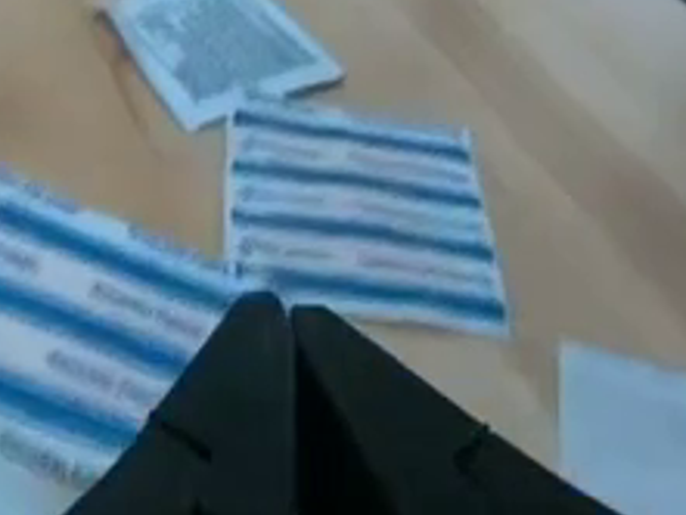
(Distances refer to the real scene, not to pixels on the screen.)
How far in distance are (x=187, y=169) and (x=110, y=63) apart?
39 millimetres

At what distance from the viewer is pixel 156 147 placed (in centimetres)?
22.2

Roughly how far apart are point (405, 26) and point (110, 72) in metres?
0.086

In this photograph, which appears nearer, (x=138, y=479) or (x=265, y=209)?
(x=138, y=479)

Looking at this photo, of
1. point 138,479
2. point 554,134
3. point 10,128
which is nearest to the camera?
point 138,479

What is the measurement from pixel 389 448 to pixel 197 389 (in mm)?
18

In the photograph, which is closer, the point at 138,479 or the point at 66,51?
the point at 138,479

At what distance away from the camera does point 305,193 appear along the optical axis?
0.224 metres

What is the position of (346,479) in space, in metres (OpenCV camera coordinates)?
(0.000, 0.017, 0.081)

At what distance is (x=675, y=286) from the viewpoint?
0.235 metres

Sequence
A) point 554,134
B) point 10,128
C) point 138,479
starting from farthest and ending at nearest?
1. point 554,134
2. point 10,128
3. point 138,479

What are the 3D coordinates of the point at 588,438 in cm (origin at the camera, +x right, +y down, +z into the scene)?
(4.5, 3.4, 20.0)

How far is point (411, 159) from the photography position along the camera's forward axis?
0.240 m

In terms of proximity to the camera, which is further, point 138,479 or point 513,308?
point 513,308

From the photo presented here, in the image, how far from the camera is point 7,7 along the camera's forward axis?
240 millimetres

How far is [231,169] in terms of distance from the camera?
0.731ft

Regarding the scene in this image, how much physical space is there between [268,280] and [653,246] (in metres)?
0.093

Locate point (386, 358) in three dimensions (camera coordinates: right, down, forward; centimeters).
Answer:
(0.3, 0.9, 9.3)

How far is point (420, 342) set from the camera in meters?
0.204

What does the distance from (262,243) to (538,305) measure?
0.060 meters

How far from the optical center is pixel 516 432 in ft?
0.645

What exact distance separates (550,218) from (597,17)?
94 millimetres

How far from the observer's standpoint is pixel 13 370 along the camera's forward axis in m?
0.175
